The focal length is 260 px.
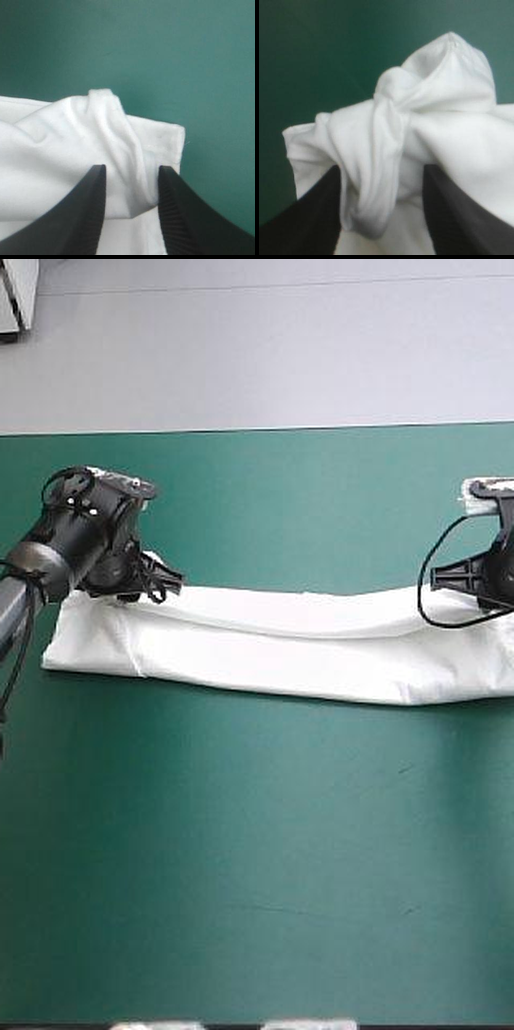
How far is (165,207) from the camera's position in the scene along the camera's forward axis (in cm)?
10.5

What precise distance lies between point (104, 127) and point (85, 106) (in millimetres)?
16

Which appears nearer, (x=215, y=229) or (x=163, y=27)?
(x=215, y=229)

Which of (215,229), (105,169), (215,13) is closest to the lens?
(215,229)

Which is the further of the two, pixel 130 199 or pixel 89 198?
pixel 130 199

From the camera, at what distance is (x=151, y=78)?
171 mm

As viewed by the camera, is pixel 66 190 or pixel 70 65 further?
pixel 70 65

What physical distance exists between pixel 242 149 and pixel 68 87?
12.2 centimetres

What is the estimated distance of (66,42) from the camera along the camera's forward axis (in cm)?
16.9

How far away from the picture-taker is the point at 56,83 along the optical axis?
17.1 cm

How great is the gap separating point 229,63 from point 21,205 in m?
0.15

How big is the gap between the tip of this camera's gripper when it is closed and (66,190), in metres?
0.03

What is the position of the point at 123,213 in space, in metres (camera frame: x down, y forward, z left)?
(0.040, 0.126, 0.002)

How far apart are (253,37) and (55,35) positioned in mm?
127

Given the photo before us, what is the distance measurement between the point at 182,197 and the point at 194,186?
9.1 cm

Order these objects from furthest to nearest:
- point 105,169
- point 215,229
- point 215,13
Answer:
point 215,13, point 105,169, point 215,229

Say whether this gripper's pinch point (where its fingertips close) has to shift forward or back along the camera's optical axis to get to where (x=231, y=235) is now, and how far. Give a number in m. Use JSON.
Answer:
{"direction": "back", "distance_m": 0.055}

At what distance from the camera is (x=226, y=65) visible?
169 mm

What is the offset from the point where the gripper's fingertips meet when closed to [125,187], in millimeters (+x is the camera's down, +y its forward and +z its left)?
(2, 1, 3)

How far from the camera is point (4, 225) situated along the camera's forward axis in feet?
0.56

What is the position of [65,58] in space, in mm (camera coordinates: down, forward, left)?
(-45, 170, 40)

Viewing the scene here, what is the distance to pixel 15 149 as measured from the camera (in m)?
0.12

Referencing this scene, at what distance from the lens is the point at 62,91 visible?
172 millimetres

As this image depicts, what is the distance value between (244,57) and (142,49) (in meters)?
0.07

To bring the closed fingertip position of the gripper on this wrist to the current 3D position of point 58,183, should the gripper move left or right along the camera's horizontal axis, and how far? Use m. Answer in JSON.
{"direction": "left", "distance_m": 0.035}

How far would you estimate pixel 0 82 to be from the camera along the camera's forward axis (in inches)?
6.75

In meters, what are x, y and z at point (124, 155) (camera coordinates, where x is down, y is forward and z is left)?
(0.013, 0.124, 0.001)
